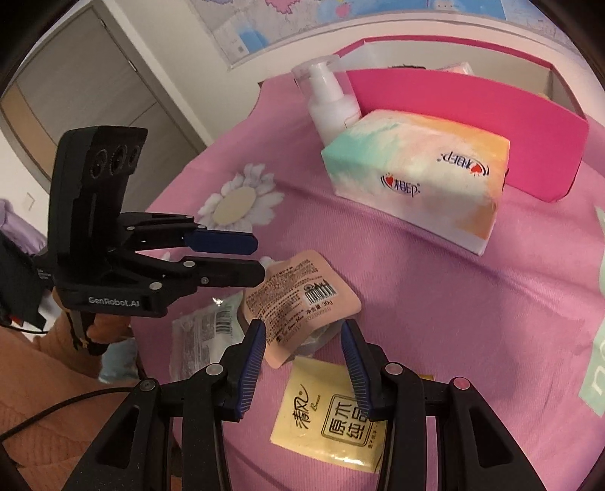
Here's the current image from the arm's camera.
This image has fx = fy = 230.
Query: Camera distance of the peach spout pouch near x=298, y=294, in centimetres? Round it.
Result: 15 centimetres.
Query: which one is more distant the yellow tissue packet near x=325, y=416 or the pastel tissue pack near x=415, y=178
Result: The pastel tissue pack.
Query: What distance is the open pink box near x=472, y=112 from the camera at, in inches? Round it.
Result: 4 inches.
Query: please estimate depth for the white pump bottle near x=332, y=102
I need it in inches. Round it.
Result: 6 inches.
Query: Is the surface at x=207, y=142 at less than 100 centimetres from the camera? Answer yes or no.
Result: No.
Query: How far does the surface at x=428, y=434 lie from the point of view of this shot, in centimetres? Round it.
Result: 9 centimetres.
